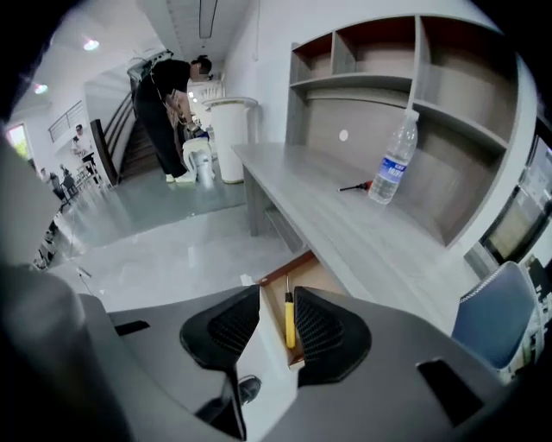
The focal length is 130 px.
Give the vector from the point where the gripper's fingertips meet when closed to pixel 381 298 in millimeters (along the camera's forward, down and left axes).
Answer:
(13, 41, -136)

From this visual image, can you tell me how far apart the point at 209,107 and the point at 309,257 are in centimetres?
130.0

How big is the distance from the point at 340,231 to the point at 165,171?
5.732 ft

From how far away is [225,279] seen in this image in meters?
0.830

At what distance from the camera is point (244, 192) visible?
1.129 m

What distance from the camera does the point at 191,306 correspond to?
0.060m

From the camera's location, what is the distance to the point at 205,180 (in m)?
1.256

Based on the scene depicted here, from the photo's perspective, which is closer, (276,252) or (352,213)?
(352,213)

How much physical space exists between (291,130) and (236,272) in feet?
3.277

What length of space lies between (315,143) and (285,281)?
73.2cm

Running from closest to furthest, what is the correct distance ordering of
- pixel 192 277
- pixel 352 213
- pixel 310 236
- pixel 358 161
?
pixel 310 236
pixel 352 213
pixel 358 161
pixel 192 277

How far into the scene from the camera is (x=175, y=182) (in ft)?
4.056

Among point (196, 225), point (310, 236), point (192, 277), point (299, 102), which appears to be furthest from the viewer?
point (196, 225)

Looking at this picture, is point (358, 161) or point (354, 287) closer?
point (354, 287)

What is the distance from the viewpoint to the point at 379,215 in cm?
24.0

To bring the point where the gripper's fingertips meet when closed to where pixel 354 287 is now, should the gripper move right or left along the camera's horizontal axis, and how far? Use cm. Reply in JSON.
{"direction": "right", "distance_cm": 10.0}

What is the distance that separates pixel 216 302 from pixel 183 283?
991 mm

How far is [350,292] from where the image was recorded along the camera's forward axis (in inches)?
5.06

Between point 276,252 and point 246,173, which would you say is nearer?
point 246,173

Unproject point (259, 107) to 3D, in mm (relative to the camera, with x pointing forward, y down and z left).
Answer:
(1156, -1254, 188)

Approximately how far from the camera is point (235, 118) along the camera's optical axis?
2.852ft

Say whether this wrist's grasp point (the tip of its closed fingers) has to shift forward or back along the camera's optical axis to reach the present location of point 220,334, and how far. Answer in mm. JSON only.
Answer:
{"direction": "back", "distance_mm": 49}

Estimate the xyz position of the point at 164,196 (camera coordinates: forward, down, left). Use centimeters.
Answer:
(103.0, -24.4, 109.5)

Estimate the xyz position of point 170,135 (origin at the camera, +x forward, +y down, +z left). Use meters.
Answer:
(0.933, -0.844, 1.047)

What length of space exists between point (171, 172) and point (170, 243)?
82.2cm

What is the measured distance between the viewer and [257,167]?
0.398 m

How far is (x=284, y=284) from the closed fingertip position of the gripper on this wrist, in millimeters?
218
